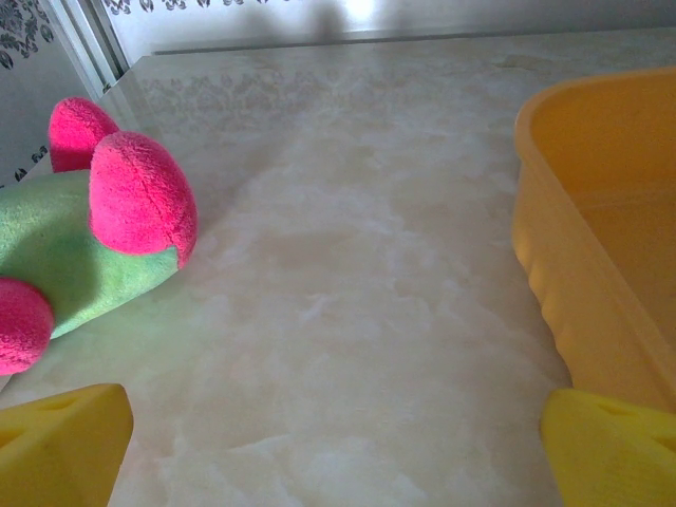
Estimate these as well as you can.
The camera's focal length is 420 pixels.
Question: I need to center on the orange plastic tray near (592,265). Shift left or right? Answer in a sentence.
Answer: To grasp the orange plastic tray near (592,265), the jaws have to slide right.

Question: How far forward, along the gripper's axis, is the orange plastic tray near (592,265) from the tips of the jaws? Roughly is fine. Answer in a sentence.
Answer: Along where the gripper points, the separation between its tips and the orange plastic tray near (592,265) is 0.04 metres.

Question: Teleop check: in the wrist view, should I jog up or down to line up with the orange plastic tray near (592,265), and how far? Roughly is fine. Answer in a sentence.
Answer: Relative to where the jaws point in the wrist view, the orange plastic tray near (592,265) is 0.02 metres up.

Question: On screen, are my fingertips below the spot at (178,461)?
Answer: No.

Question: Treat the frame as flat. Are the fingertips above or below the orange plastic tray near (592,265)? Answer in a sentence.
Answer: The fingertips appear below the orange plastic tray near (592,265) in the frame.

